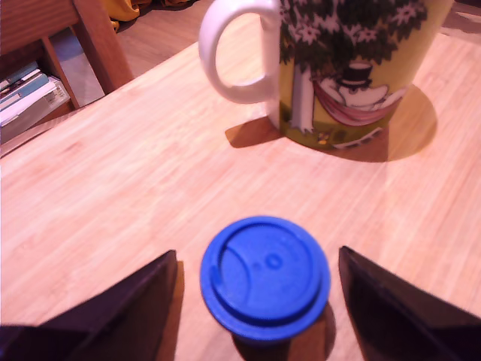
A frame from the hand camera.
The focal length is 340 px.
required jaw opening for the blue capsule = 4 cm
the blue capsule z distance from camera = 9 cm
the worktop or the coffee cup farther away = The worktop
